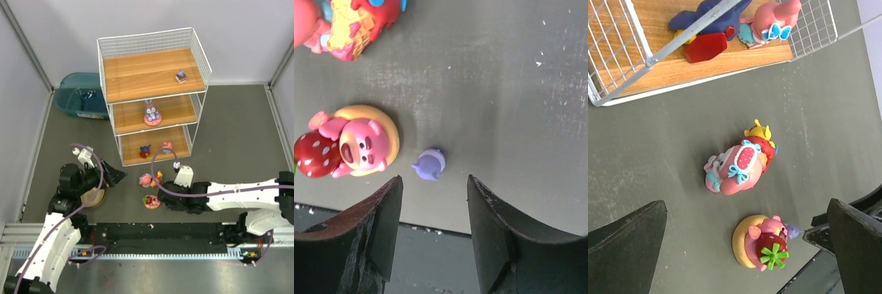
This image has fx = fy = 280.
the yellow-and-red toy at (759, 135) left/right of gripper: Right.
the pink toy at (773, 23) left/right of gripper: Right.
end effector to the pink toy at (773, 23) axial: 219 mm.
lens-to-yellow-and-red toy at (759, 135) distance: 299 mm.
